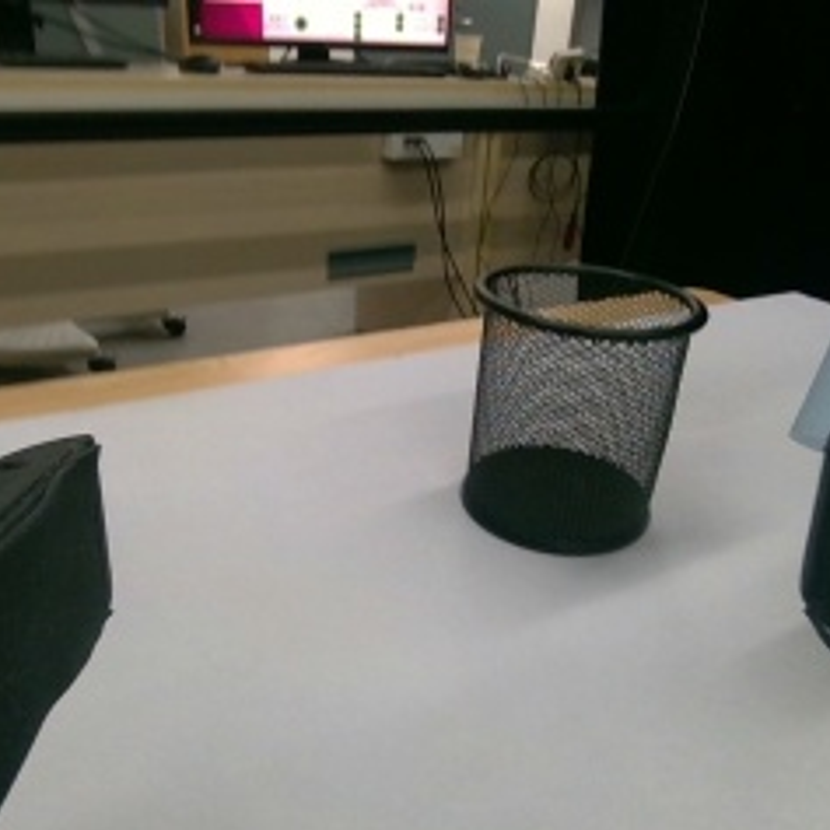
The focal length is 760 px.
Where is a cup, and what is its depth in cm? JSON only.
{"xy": [586, 341], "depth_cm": 26.5}
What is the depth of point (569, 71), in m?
1.64
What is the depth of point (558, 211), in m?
1.76
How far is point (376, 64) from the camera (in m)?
1.74
